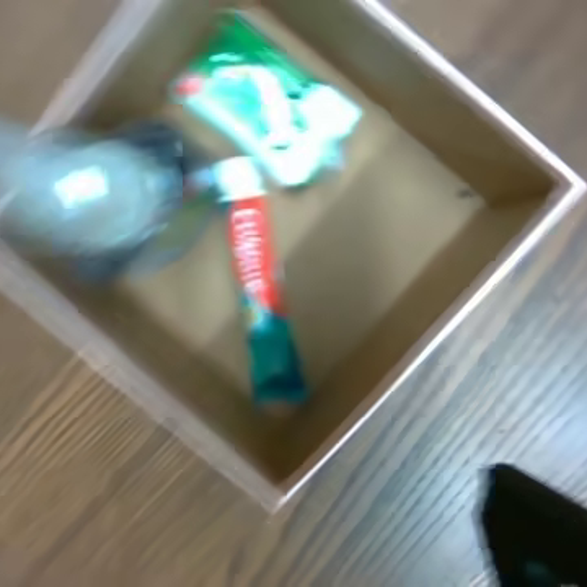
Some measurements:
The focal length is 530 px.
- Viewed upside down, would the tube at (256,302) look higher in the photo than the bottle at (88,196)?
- Yes.
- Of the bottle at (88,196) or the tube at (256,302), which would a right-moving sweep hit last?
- The tube.
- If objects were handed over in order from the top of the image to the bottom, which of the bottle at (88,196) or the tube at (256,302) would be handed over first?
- The bottle.
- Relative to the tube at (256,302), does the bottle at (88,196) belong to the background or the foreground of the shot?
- The foreground.
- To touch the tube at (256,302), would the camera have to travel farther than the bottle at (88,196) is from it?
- Yes.
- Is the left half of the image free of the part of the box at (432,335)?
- Yes.
